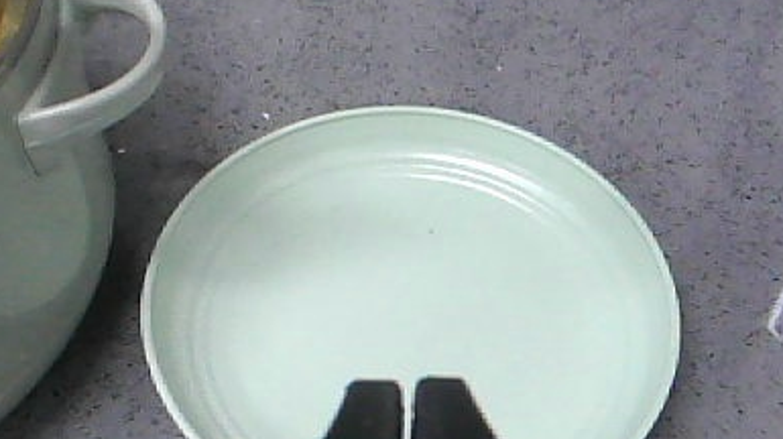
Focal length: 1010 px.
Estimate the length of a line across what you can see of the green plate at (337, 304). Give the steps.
True size ≈ 19.4 cm
Endpoints: (143, 301), (677, 312)
Size in pixels = √((677 − 143)² + (312 − 301)²) = 534 px
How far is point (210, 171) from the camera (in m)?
0.444
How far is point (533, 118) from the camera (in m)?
0.479
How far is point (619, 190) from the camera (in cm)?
45.0
